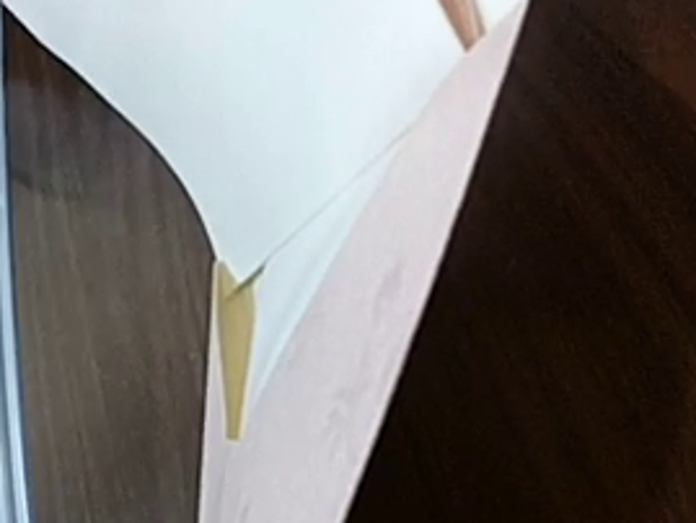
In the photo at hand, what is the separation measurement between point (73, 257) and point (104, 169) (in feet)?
0.118

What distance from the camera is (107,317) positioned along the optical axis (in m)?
0.290

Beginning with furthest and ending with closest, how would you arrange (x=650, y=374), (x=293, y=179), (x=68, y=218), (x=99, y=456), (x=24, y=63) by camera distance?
(x=24, y=63) > (x=68, y=218) > (x=99, y=456) > (x=293, y=179) > (x=650, y=374)

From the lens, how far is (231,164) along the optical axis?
18.6 centimetres

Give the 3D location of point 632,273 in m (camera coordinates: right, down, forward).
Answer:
(0.050, 0.001, 0.149)

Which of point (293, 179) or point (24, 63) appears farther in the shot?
point (24, 63)

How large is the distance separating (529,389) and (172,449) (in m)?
0.121

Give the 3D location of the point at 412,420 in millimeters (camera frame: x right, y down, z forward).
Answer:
(13, 32, 178)

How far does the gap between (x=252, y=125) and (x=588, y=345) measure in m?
0.077

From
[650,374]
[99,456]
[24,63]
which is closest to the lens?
[650,374]

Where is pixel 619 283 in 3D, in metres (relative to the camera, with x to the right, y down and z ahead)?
(0.048, 0.003, 0.150)

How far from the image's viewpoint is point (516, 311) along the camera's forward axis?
0.544ft

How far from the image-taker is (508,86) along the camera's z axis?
0.593 ft

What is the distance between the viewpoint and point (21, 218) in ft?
1.234

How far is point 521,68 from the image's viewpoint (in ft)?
0.590

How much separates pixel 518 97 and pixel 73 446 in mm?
195

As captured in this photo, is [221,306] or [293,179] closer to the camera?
[293,179]

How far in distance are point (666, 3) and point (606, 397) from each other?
0.074 m

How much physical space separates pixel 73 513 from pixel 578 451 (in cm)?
19.4

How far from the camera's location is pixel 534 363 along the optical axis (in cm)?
15.9

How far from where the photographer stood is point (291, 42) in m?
0.152

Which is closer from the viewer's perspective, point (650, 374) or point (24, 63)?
point (650, 374)

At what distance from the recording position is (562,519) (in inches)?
5.74
